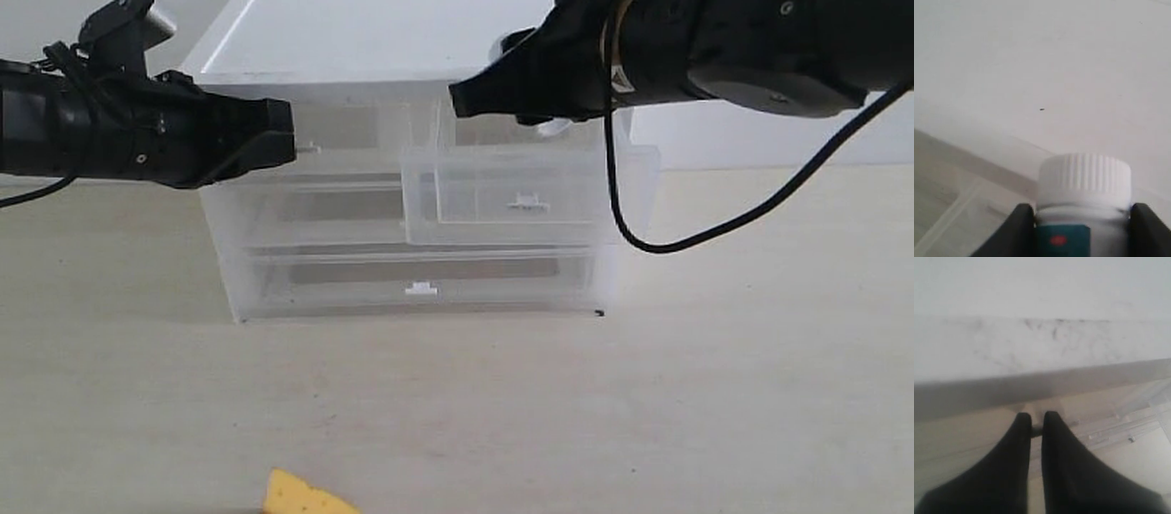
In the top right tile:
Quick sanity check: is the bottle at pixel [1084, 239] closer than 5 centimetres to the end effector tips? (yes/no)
yes
